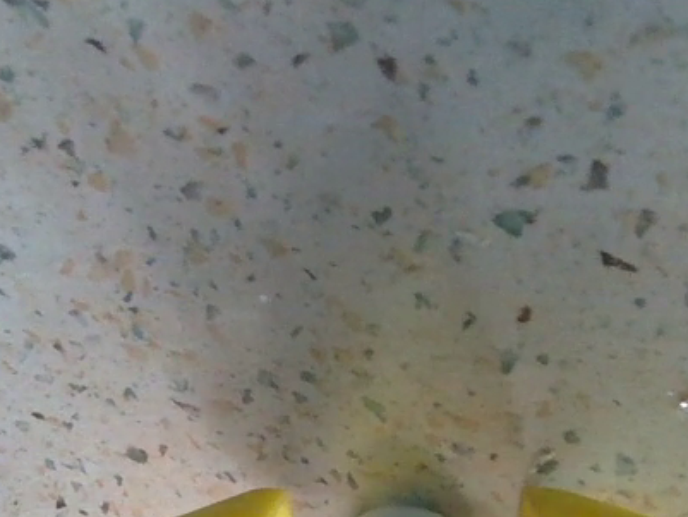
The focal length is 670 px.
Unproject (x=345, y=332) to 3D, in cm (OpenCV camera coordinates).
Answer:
(0.0, 0.9, 8.5)

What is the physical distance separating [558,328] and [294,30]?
0.145ft

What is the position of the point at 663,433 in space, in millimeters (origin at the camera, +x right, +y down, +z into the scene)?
(39, 21, 78)

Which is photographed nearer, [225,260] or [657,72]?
[657,72]

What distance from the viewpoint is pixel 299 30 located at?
2.77 inches

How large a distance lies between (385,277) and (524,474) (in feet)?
0.11

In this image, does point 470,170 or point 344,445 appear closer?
point 470,170

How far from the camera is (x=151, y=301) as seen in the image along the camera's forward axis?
0.303 ft

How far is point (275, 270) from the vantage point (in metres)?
0.08

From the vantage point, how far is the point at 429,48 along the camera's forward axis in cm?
6.7

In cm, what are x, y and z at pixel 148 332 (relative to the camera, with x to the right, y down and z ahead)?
(-2.7, 1.0, 9.5)

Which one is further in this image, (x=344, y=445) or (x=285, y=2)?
(x=344, y=445)

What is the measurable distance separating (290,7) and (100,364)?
6.0 cm

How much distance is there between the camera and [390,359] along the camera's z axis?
3.36 inches

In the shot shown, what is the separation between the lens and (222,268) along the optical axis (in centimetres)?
8.7

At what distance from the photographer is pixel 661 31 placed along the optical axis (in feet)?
0.20

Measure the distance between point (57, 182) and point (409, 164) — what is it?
46mm

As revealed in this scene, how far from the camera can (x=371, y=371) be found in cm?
8.7

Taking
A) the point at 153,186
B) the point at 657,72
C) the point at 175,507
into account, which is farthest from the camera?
the point at 175,507

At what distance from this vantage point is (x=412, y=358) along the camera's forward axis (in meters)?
0.08

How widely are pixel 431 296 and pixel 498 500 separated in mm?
33

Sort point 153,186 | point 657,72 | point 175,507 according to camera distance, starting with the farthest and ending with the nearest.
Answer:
point 175,507, point 153,186, point 657,72
